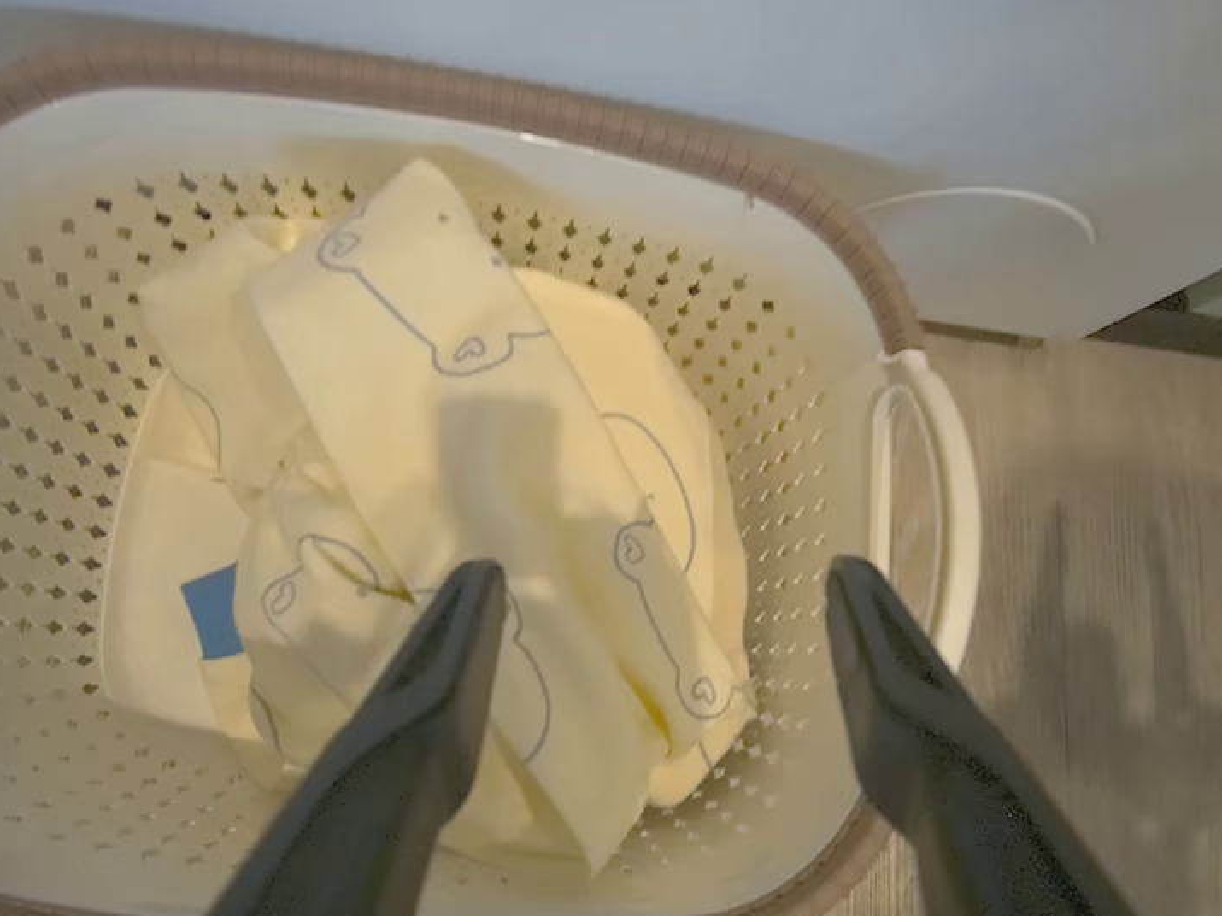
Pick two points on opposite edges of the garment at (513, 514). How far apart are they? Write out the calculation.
True span ≈ 16.5 cm
Opposite edges: (240, 561), (725, 478)
Span in pixels = √((725 − 240)² + (561 − 478)²) = 492 px
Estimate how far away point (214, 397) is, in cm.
28.9
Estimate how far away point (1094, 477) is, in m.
0.435
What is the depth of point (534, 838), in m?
0.239
